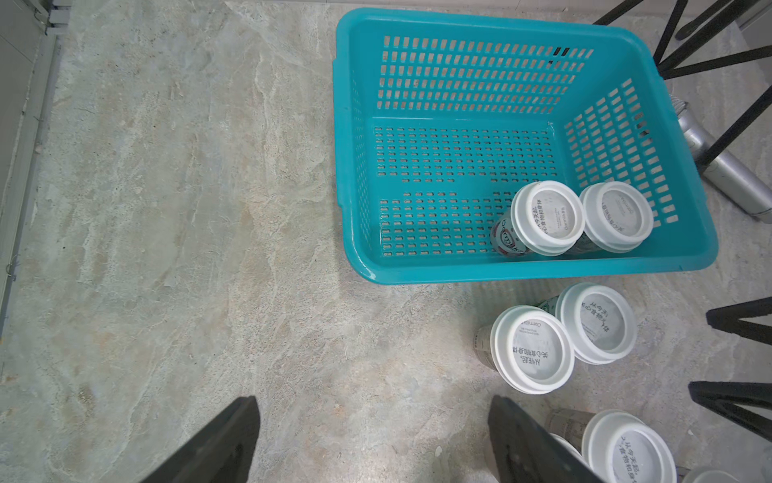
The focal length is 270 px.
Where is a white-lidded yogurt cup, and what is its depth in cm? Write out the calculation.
Position in the image: (524, 346)
Opposite edges: (504, 378), (554, 316)
Apparent size = √((554 − 504)² + (378 − 316)²) = 80 px
Physical size ≈ 6.9 cm
Distance = focal length × physical size ÷ apparent size = 270 × 6.9 ÷ 80 = 23.3 cm
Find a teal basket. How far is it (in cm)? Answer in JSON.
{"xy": [478, 106], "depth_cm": 35.8}
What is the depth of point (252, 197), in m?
0.315
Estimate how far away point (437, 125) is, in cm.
36.5
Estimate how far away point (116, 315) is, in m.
0.270
